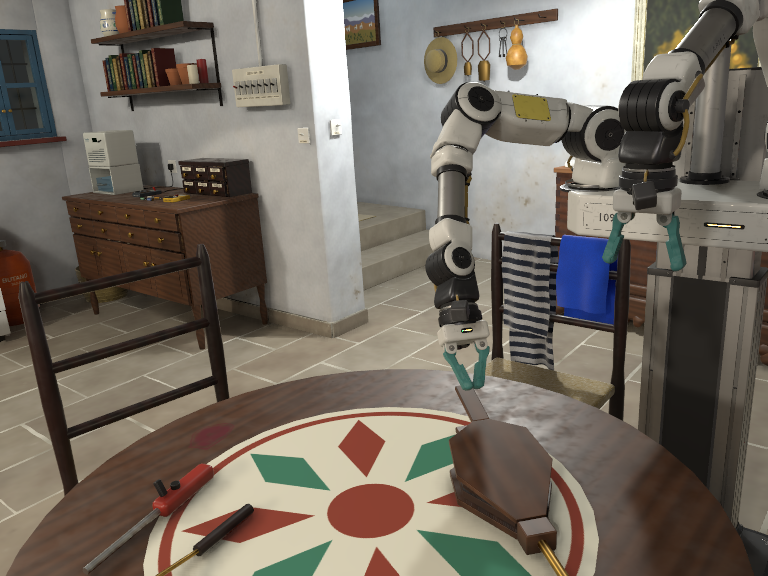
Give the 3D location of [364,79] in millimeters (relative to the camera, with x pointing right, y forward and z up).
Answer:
(-170, 5601, 1822)

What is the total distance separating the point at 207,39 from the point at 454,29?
1.96 meters

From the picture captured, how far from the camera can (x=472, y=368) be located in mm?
3128

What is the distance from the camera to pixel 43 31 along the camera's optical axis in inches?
171.53

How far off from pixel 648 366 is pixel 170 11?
3.28 meters

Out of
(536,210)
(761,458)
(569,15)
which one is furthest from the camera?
(536,210)

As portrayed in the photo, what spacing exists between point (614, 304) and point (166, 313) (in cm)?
319.7

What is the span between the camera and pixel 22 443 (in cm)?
267.6

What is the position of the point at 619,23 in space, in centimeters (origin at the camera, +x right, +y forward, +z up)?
(142.8, 388.6, 160.4)

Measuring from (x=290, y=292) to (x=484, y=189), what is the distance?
1.93 meters

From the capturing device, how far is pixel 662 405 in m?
1.49

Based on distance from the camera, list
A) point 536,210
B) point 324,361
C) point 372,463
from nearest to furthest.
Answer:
point 372,463, point 324,361, point 536,210

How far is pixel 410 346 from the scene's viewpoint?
3443 millimetres

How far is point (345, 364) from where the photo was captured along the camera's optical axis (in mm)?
3264

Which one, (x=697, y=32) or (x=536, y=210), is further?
(x=536, y=210)

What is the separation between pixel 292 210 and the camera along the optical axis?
357.2 centimetres

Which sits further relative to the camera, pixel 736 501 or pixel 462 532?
pixel 736 501

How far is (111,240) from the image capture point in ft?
13.82

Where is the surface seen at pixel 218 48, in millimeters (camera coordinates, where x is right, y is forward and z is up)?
(-931, 3605, 1347)

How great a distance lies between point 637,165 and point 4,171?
14.965ft

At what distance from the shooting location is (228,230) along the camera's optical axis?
3578 mm

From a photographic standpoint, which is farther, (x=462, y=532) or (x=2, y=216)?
(x=2, y=216)

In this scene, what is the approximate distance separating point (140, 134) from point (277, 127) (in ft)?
4.51
